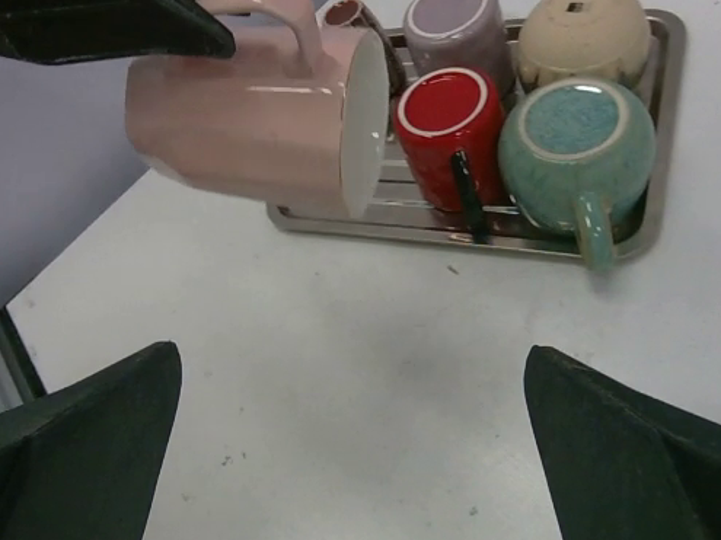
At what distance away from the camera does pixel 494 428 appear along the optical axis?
389mm

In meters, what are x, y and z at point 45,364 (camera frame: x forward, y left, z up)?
(0.586, 0.324, -0.098)

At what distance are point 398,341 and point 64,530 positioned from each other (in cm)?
36.7

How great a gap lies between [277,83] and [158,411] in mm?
145

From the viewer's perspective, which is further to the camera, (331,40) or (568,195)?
(568,195)

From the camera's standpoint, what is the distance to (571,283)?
420mm

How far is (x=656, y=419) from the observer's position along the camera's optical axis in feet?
0.301

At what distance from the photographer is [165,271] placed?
586mm

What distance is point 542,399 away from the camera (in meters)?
0.135

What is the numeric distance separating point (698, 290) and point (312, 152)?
0.298 metres

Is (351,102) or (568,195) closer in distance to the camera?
(351,102)

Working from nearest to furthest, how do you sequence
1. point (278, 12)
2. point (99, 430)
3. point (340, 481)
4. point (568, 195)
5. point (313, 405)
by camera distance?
point (99, 430), point (278, 12), point (568, 195), point (340, 481), point (313, 405)

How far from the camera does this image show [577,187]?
14.70 inches

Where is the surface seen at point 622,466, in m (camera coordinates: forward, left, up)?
(0.094, -0.044, -0.033)

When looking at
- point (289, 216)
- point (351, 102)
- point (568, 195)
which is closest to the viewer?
point (351, 102)

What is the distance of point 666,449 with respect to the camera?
0.081 m

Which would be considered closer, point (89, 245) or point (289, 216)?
point (289, 216)

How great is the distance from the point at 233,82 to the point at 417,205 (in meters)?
0.293

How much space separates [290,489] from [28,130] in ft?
1.586

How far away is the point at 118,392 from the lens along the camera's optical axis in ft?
0.362

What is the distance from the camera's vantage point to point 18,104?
1.979 ft

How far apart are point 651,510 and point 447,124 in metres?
0.367

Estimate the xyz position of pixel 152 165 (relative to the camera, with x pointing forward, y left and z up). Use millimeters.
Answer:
(263, 95, 48)
